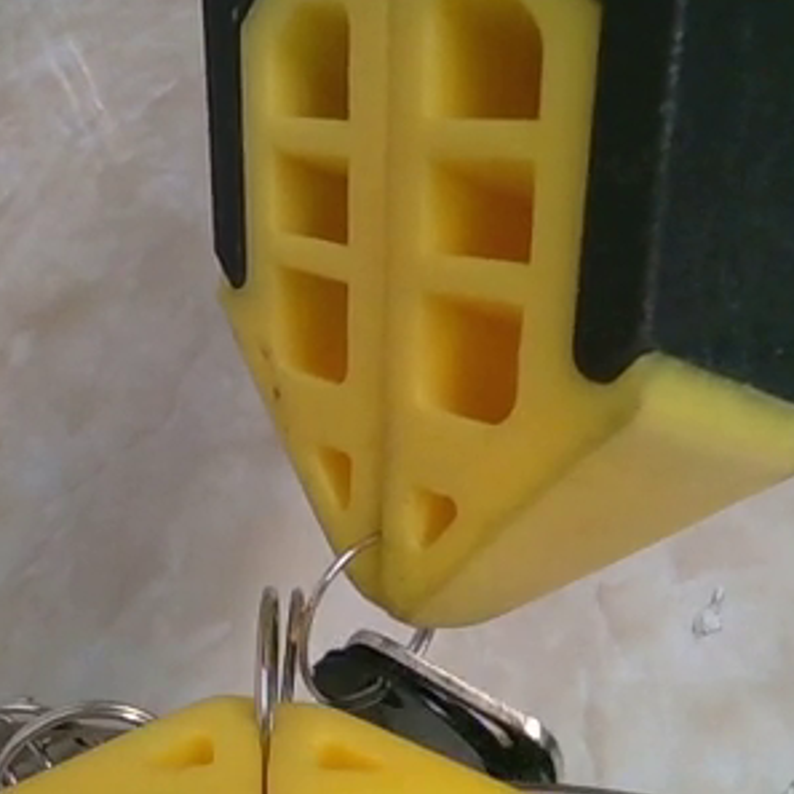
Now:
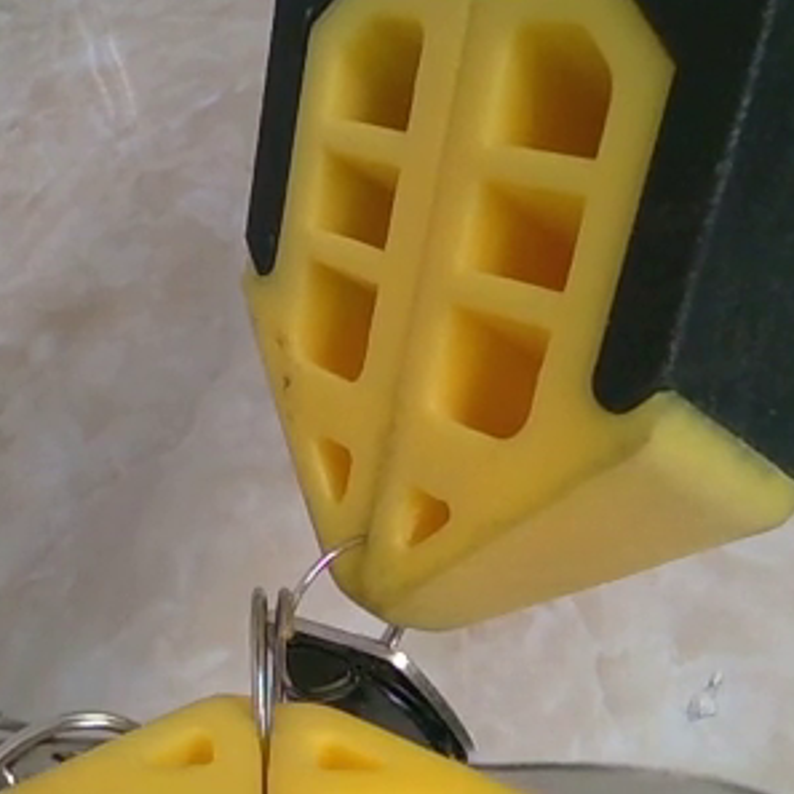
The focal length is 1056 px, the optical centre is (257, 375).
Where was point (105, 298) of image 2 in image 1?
[79, 292]
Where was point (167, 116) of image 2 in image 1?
[125, 108]
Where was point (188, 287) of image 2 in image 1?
[160, 272]
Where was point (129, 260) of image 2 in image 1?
[100, 253]
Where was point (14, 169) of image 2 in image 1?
out of view
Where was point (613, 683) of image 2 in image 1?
[615, 610]
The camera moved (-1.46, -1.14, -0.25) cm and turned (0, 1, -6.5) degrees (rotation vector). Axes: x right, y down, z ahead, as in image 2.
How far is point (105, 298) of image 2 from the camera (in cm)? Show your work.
Match in image 1: (79, 292)
Lens distortion: small
With the camera's turn undone = (79, 292) rotated by (0, -1, 6.5) degrees = (71, 271)
Shift in x = 71 - 105 = -34 px
Pixels from centre = 71 - 257 = -186 px
Depth = (focal length * move right - pixels from centre * move ahead) / shift = (1056 * (-1.46) - (-186) * (-0.25)) / (-34) = (-1541.76 - 46.5) / (-34) = -1588.26 / (-34) = 46.7 cm
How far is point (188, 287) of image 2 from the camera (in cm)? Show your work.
Match in image 1: (160, 272)
Lens distortion: small
With the camera's turn undone = (160, 272) rotated by (0, -1, 6.5) degrees = (154, 260)
Shift in x = 154 - 188 = -34 px
Pixels from centre = 154 - 257 = -103 px
Depth = (focal length * move right - pixels from centre * move ahead) / shift = (1056 * (-1.46) - (-103) * (-0.25)) / (-34) = (-1541.76 - 25.75) / (-34) = -1567.51 / (-34) = 46.1 cm
